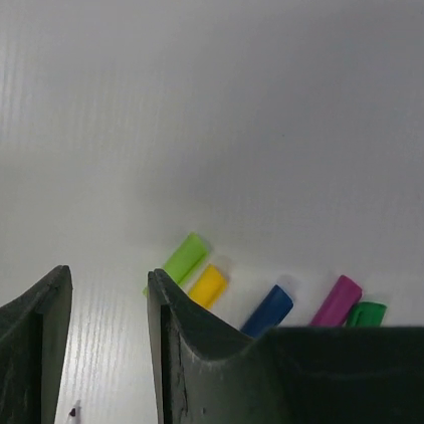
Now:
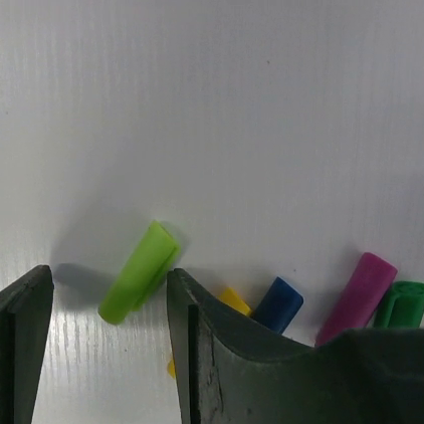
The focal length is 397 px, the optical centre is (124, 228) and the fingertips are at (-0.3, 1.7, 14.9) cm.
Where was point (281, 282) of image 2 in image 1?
[278, 289]
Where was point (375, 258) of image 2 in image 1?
[348, 280]
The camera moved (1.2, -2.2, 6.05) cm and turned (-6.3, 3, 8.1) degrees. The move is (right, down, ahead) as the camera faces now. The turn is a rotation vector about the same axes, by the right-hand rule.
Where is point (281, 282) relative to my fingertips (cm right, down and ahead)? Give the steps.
In image 1: (278, 289)
Lens distortion: small
Without the rotation = (278, 289) rotated by (6.3, -3, -8.1) degrees = (257, 224)
Parallax in y = 224 - 282 = -58 px
Pixels from centre = 224 - 228 = -4 px
Depth = (focal length · move down - pixels from centre · move ahead) / parallax = (397 · (-2.2) - (-4) · 6.05) / (-58) = (-873.4 - (-24.2)) / (-58) = -849.2 / (-58) = 14.6 cm
Right of the camera = (x - centre x) · depth / focal length = (281 - 124) · 14.6 / 397 = 5.8 cm
Down from the camera = (y - centre y) · depth / focal length = (282 - 228) · 14.6 / 397 = 2.0 cm
From the fingertips = (right, down, depth) - fingertips = (5.8, 2.0, 14.6) - (-0.3, 1.7, 14.9) = (6.1, 0.3, -0.3) cm
Between the fingers? no
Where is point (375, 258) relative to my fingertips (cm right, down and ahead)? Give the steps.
In image 1: (348, 280)
Lens distortion: small
Without the rotation = (348, 280) rotated by (6.3, -3, -8.1) degrees = (322, 206)
Parallax in x = 322 - 375 = -53 px
Pixels from centre = 322 - 124 = 198 px
Depth = (focal length · move right - pixels from centre · move ahead) / parallax = (397 · 1.2 - 198 · 6.05) / (-53) = (476.4 - 1197.9) / (-53) = -721.5 / (-53) = 13.6 cm
Right of the camera ≈ 8.7 cm
Down from the camera ≈ 1.1 cm
From the fingertips = (right, down, depth) - fingertips = (8.7, 1.1, 13.6) - (-0.3, 1.7, 14.9) = (9.0, -0.6, -1.3) cm
Between the fingers? no
